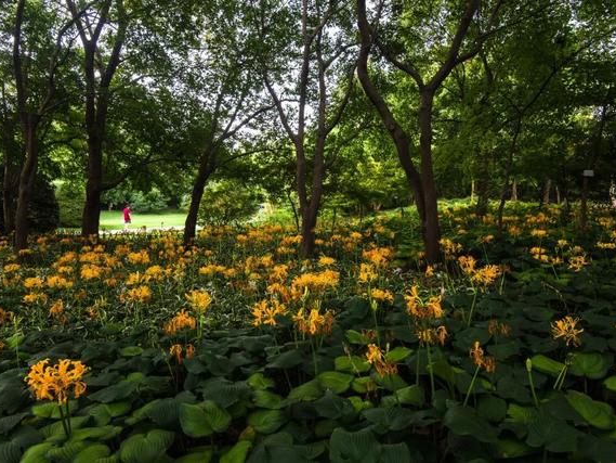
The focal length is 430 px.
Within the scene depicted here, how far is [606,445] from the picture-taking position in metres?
1.59

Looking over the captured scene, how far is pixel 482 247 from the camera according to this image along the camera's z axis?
21.5 feet

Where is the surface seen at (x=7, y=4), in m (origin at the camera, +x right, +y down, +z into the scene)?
(-6.92, -5.21, 10.10)

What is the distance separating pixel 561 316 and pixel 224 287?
380 centimetres

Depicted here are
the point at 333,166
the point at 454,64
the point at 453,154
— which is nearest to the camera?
the point at 454,64

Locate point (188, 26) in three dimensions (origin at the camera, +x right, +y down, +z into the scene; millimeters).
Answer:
(-2508, -4314, 9191)

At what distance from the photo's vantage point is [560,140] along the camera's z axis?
29.6 feet

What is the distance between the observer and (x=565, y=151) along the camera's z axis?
31.0 feet

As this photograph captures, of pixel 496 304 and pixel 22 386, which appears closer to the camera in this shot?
pixel 22 386

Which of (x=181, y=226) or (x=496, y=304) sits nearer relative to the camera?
(x=496, y=304)

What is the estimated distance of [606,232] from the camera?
22.6 ft

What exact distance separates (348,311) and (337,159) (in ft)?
26.6

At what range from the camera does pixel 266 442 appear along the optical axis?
1.71 metres

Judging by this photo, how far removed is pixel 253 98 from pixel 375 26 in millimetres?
4625

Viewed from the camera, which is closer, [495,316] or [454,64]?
[495,316]

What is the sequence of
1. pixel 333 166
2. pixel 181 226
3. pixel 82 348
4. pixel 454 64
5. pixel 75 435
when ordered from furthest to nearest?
pixel 181 226
pixel 333 166
pixel 454 64
pixel 82 348
pixel 75 435

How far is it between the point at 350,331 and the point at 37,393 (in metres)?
1.78

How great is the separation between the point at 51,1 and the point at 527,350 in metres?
12.0

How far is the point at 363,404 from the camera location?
2.06m

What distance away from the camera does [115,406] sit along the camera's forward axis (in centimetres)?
211

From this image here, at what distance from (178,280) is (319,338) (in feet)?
10.9

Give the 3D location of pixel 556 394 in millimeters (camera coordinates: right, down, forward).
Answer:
(1205, 786, 2080)

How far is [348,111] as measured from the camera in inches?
427
